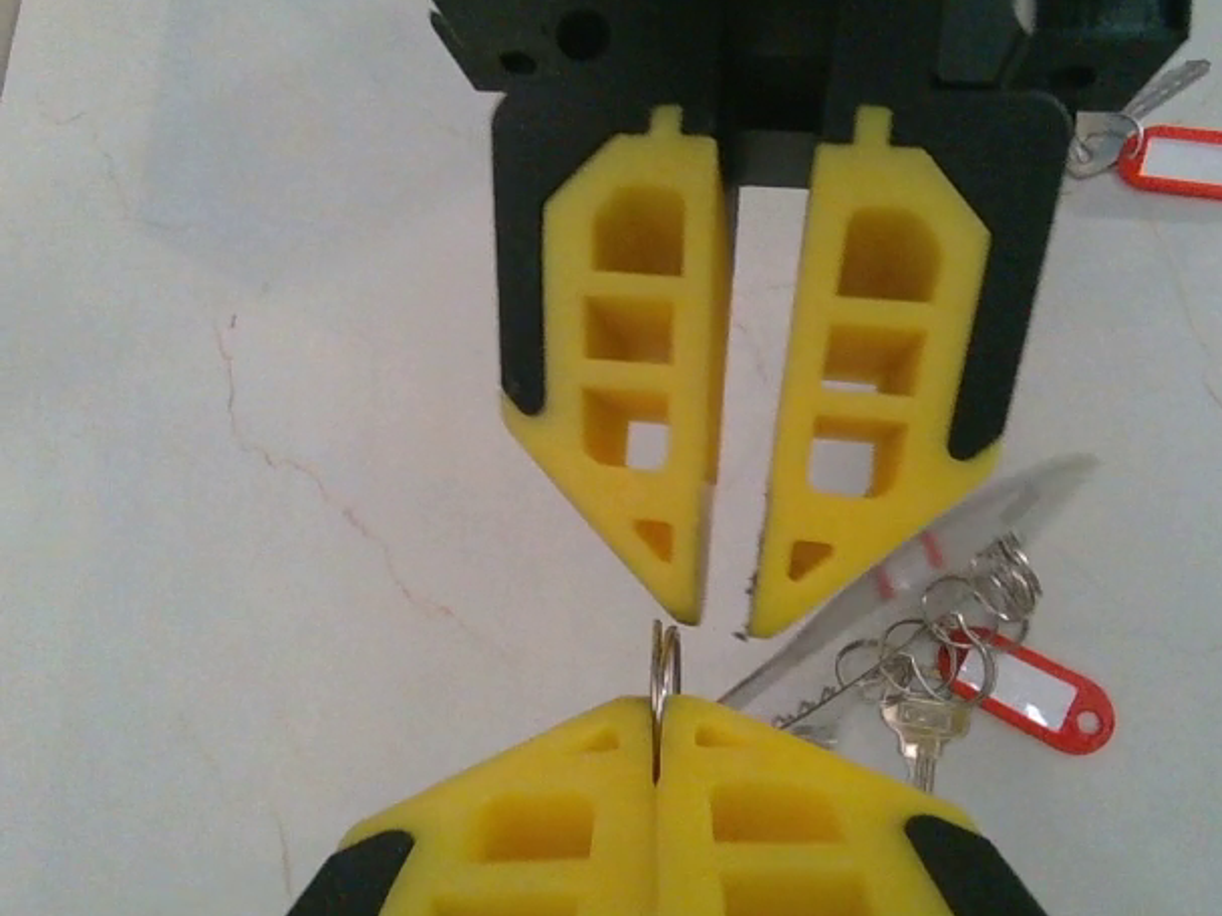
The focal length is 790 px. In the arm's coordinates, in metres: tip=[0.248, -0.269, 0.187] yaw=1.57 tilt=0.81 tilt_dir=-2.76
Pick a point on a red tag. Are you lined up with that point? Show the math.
Red tag: pixel (1031, 699)
Where the gripper would land, going straight down: (858, 698)
Offset right in the picture ≈ 0.049 m
Offset up in the picture ≈ -0.001 m
Picture right, in the arm's axes = (cos(yaw), sin(yaw)) = (cos(1.57), sin(1.57)) = (0.001, 1.000)
Picture up, in the arm's axes = (-sin(yaw), cos(yaw)) = (-1.000, 0.001)
Move = offset right × picture right + offset up × picture up = 0.049 × (0.001, 1.000) + (-0.001) × (-1.000, 0.001) = (0.001, 0.049) m
Target = tip + move = (0.248, -0.269) + (0.001, 0.049) = (0.249, -0.220) m
Distance to move = √(0.001² + 0.049²) = 0.049 m
Lined up (within 0.02 m)? 0.049 ≥ 0.02, so no
